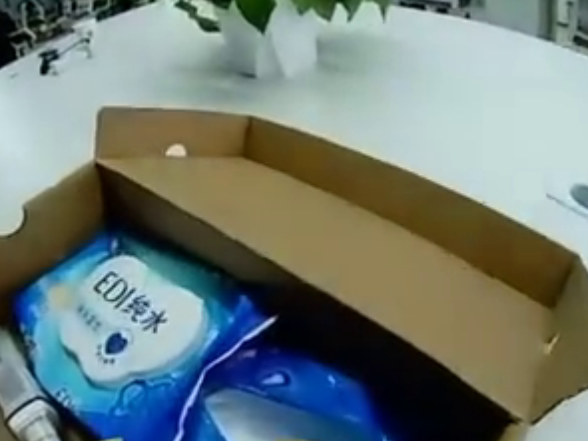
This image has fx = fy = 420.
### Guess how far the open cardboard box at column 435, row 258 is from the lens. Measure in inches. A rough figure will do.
10

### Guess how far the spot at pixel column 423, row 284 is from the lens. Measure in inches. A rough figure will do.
8

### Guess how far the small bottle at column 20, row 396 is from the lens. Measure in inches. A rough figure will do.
7

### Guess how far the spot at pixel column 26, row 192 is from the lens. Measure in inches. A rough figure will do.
17

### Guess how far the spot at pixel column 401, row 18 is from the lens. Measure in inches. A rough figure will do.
33

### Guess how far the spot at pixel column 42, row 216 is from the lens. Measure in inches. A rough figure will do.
10

